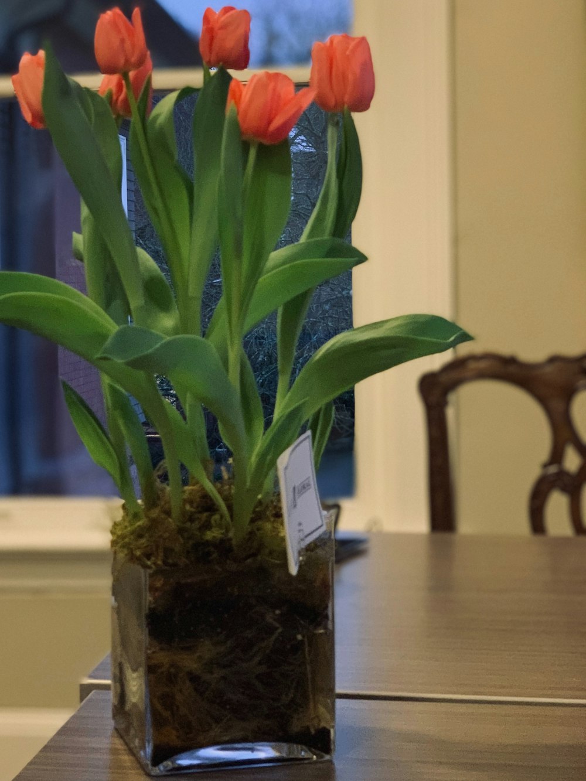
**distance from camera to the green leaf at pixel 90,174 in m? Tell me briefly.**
About 0.775 m.

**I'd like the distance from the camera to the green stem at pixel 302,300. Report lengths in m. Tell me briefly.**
Approximately 0.878 m.

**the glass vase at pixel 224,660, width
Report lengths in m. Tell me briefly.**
Close to 0.126 m.

